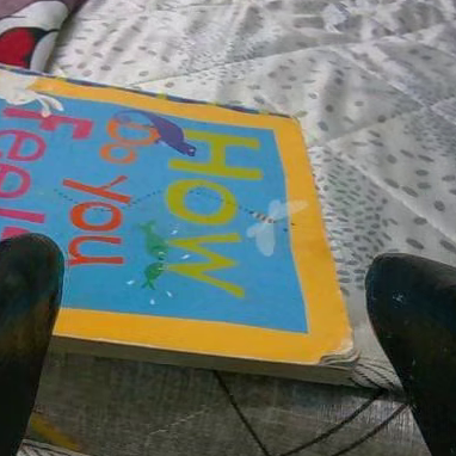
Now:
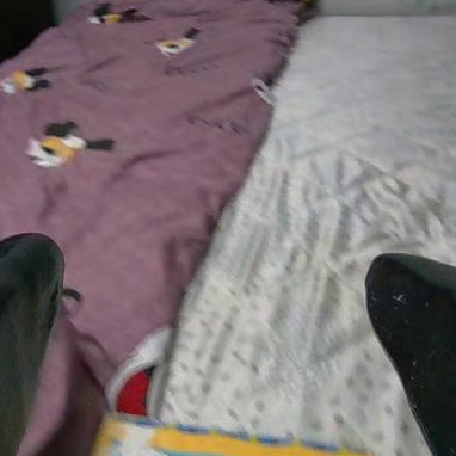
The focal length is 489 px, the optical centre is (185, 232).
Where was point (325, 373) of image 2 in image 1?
[245, 68]
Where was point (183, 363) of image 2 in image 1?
[78, 48]
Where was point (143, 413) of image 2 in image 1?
[24, 66]
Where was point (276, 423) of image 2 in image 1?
[187, 96]
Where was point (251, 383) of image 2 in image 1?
[160, 68]
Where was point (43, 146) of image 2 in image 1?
out of view
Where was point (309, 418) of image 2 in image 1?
[226, 96]
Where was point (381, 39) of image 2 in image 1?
out of view
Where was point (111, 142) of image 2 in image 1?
out of view
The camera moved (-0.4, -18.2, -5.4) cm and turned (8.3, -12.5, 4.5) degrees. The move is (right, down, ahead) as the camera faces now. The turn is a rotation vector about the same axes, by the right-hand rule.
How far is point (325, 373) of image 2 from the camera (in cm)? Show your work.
In image 1: (245, 68)
Lens distortion: small
With the camera's turn undone = (245, 68) rotated by (-8.3, 12.5, -4.5) degrees = (343, 129)
Shift in y = 129 − 373 = -244 px
Pixels from centre = 129 − 232 = -103 px
Depth = (focal length × move down − pixels from centre × move ahead) / shift = (489 × (-18.2) − (-103) × (-5.4)) / (-244) = (-8899.8 − 556.2) / (-244) = -9456 / (-244) = 38.8 cm
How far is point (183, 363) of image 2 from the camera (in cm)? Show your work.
In image 1: (78, 48)
Lens distortion: small
With the camera's turn undone = (78, 48) rotated by (-8.3, 12.5, -4.5) degrees = (178, 133)
Shift in y = 133 − 363 = -230 px
Pixels from centre = 133 − 232 = -99 px
Depth = (focal length × move down − pixels from centre × move ahead) / shift = (489 × (-18.2) − (-99) × (-5.4)) / (-230) = (-8899.8 − 534.6) / (-230) = -9434.4 / (-230) = 41.0 cm
